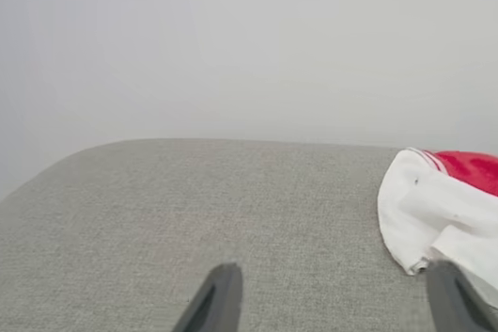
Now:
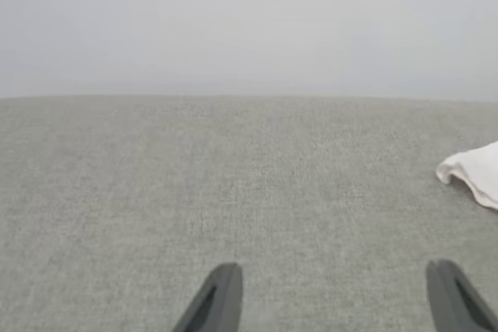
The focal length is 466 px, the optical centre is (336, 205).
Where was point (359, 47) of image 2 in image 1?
[434, 111]
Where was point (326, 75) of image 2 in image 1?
[406, 132]
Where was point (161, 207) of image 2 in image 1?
[272, 213]
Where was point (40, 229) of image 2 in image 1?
[195, 221]
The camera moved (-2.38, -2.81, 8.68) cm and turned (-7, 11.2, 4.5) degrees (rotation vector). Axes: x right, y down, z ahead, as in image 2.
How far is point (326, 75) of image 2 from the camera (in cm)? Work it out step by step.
Match in image 1: (406, 132)
Lens distortion: small
Without the rotation = (406, 132) rotated by (7, -11.2, -4.5) degrees = (307, 71)
Parallax in x = 307 - 326 = -19 px
Pixels from centre = 307 - 336 = -29 px
Depth = (focal length × move right - pixels from centre × move ahead) / parallax = (466 × (-2.38) - (-29) × 8.68) / (-19) = (-1109.08 - (-251.72)) / (-19) = -857.36 / (-19) = 45.1 cm
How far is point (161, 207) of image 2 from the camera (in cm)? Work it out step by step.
Match in image 1: (272, 213)
Lens distortion: small
Without the rotation = (272, 213) rotated by (7, -11.2, -4.5) degrees = (173, 164)
Parallax in y = 164 - 207 = -43 px
Pixels from centre = 164 - 205 = -41 px
Depth = (focal length × move down - pixels from centre × move ahead) / parallax = (466 × (-2.81) - (-41) × 8.68) / (-43) = (-1309.46 - (-355.88)) / (-43) = -953.58 / (-43) = 22.2 cm
